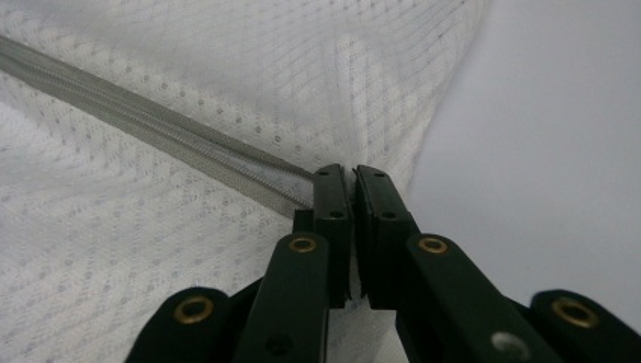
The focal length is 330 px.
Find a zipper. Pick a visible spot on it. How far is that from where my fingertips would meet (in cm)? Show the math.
Where the fingertips would meet: pixel (345, 200), depth ≈ 11.2 cm
Zipper: pixel (259, 174), depth ≈ 12.6 cm
Forward = object depth - fingertip depth = 12.6 - 11.2 = 1.4 cm
Right of the fingertips ≈ -3.2 cm
Down from the fingertips ≈ -0.9 cm
Total distance = √(forward² + right² + down²) = √(1.4² + (-3.2)² + (-0.9)²) = 3.6 cm
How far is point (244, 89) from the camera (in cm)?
13.4
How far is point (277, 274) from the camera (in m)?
0.061
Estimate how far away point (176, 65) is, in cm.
14.0
